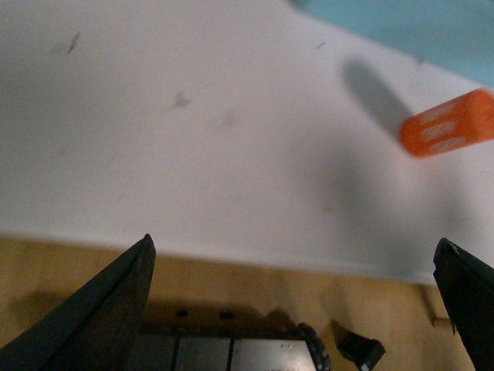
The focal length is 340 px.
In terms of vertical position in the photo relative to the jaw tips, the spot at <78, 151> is further up.
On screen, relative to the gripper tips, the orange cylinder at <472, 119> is higher.
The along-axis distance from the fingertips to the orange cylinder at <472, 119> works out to 192 mm.
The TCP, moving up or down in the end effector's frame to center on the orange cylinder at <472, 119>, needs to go 37 mm down.
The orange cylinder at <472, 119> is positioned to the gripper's right.
